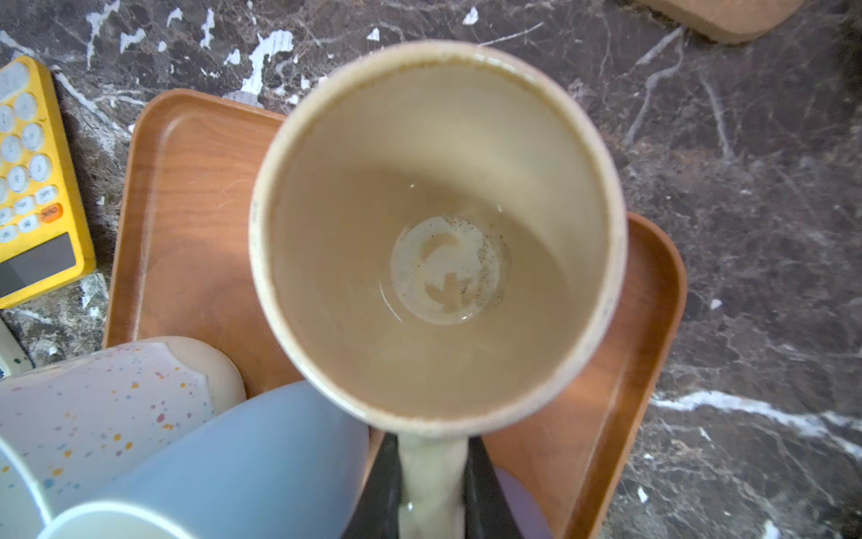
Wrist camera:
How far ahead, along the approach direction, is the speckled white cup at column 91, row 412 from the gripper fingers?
2.1 cm
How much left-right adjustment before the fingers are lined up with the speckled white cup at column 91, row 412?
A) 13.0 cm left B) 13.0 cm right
A
